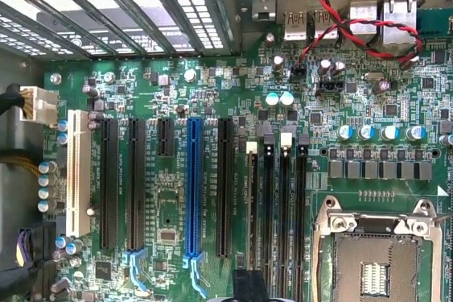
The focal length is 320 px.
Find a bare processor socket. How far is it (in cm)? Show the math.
Position in the image: (375, 267)
Edge pixels: (312, 266), (441, 271)
Span in the image = √((441 − 312)² + (271 − 266)²) = 129 px
True span ≈ 7.7 cm
Depth = focal length × true span ÷ span in the image = 320 × 7.7 ÷ 129 = 19.1 cm
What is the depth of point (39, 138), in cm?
23.0
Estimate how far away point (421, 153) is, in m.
0.194
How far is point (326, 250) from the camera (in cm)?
20.3
